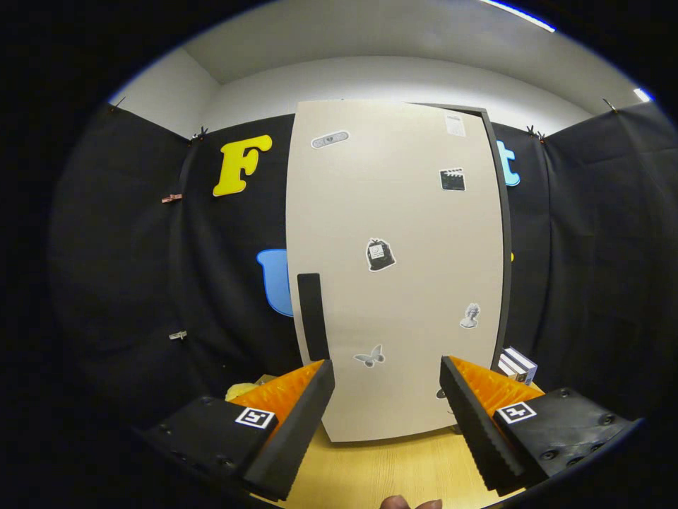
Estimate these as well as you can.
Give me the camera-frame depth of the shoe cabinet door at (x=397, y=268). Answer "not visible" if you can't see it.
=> 307 mm
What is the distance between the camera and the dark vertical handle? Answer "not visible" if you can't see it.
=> 303 mm
